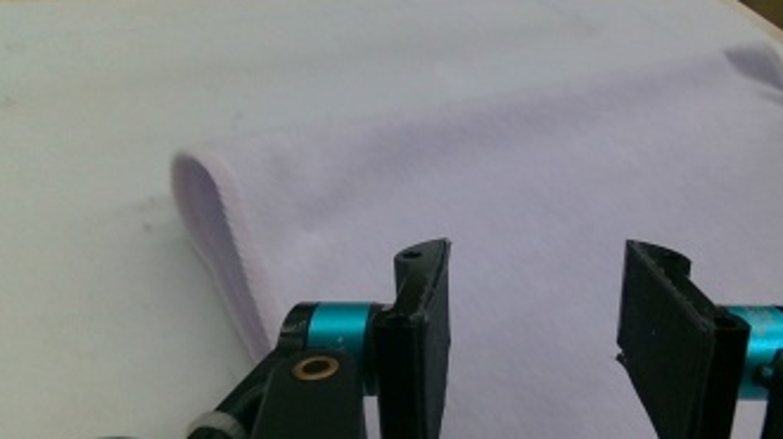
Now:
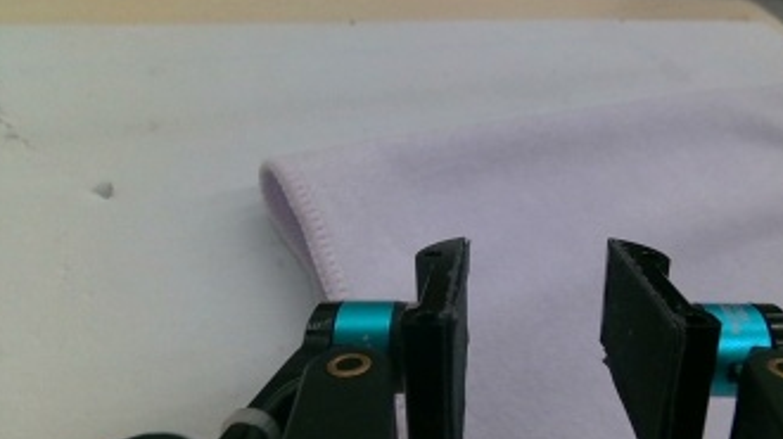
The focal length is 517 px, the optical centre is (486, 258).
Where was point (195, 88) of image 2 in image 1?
[63, 65]
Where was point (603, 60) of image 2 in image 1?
[510, 18]
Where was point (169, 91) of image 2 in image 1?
[33, 68]
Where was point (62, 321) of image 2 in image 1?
out of view
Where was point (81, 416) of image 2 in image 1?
out of view
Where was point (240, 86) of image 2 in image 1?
[114, 61]
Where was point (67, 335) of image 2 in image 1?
out of view
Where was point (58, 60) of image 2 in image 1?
out of view
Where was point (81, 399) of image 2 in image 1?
out of view
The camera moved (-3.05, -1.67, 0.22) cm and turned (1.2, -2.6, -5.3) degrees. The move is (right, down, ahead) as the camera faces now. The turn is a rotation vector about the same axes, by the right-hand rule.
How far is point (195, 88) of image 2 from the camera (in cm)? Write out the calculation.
Same point in image 1: (63, 65)
Lens distortion: small
Without the rotation = (63, 65) rotated by (-1.2, 2.6, 5.3) degrees = (122, 48)
Shift in x = 122 − 195 = -73 px
Pixels from centre = 122 − 486 = -364 px
Depth = (focal length × move right − pixels from centre × move ahead) / shift = (517 × (-3.05) − (-364) × 0.22) / (-73) = (-1576.85 − (-80.08)) / (-73) = -1496.77 / (-73) = 20.5 cm
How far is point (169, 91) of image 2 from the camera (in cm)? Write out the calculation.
Same point in image 1: (33, 68)
Lens distortion: small
Without the rotation = (33, 68) rotated by (-1.2, 2.6, 5.3) degrees = (94, 49)
Shift in x = 94 − 169 = -75 px
Pixels from centre = 94 − 486 = -392 px
Depth = (focal length × move right − pixels from centre × move ahead) / shift = (517 × (-3.05) − (-392) × 0.22) / (-75) = (-1576.85 − (-86.24)) / (-75) = -1490.61 / (-75) = 19.9 cm
